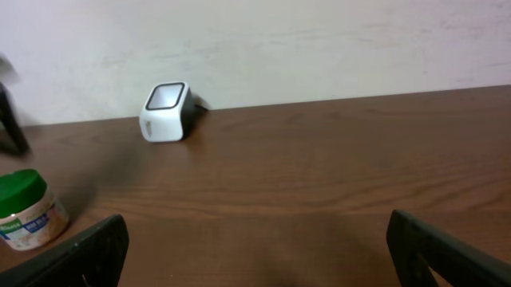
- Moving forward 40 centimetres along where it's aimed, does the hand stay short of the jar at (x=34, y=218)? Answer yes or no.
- no
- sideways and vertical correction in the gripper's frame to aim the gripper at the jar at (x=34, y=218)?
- left 260 millimetres / down 138 millimetres
